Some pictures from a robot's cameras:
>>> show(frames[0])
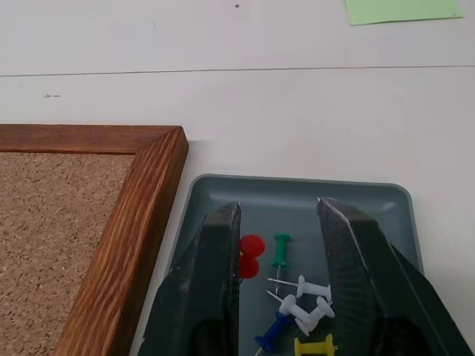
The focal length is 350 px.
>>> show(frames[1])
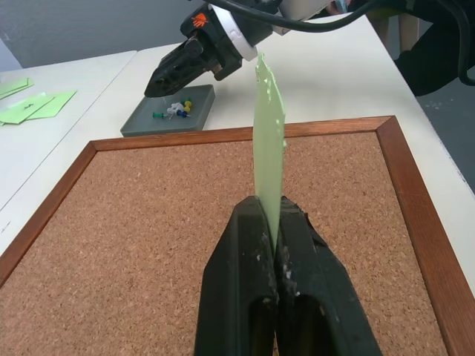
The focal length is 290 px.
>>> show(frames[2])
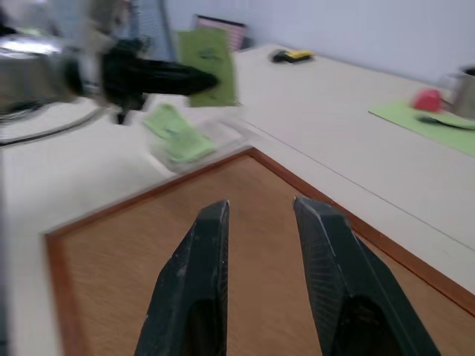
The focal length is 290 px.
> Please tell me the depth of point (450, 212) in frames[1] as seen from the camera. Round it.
18 cm
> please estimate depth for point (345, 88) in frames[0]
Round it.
21 cm
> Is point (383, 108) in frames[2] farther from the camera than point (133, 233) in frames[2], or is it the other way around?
point (383, 108) in frames[2]
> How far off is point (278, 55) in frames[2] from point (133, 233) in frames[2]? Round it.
63 cm
